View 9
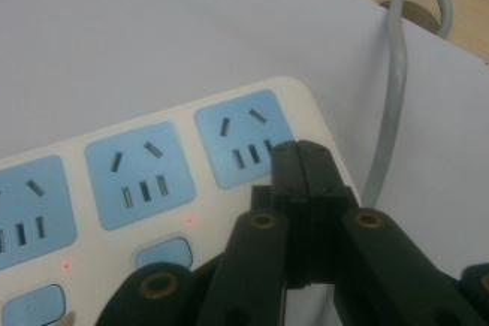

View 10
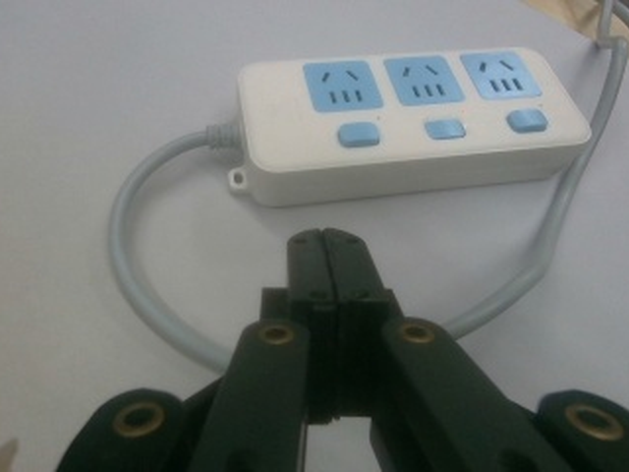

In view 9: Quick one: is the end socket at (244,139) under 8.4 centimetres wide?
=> yes
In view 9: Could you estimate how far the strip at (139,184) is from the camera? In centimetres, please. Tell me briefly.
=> Roughly 11.7 centimetres.
